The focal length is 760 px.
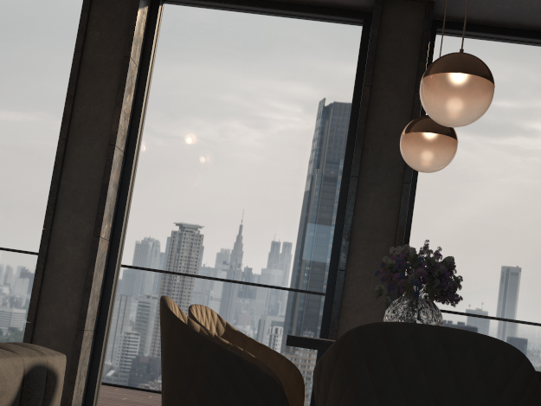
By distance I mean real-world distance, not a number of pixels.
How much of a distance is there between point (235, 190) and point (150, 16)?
136 cm

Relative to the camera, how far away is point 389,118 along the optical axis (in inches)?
194

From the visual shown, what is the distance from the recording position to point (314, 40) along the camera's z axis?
533cm

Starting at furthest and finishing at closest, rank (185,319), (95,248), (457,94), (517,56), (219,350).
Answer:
(517,56) → (95,248) → (185,319) → (457,94) → (219,350)

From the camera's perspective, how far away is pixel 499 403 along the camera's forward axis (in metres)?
1.57

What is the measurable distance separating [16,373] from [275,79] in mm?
3331

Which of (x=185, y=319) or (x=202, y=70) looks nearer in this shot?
(x=185, y=319)

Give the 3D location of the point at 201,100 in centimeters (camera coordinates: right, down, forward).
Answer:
(-47, -70, 532)

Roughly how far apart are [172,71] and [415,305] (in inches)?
127

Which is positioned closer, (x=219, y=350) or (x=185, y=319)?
(x=219, y=350)

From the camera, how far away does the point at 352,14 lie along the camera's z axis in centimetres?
530

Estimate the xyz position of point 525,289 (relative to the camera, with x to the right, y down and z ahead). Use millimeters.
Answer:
(1664, 564, 4930)

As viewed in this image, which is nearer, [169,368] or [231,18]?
[169,368]

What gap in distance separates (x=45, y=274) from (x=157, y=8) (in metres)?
1.99

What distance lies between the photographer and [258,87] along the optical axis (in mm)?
5308

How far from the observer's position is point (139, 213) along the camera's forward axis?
17.1ft

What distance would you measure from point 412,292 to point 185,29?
334 centimetres

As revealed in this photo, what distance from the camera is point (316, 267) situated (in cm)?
506

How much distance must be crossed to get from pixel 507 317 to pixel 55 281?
115 inches

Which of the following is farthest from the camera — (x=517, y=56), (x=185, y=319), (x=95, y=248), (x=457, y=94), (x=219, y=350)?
(x=517, y=56)

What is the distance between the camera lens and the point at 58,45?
5.47 meters

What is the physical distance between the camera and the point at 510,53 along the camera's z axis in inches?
205

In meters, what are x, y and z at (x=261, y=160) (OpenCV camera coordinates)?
(-0.06, -0.28, 5.21)
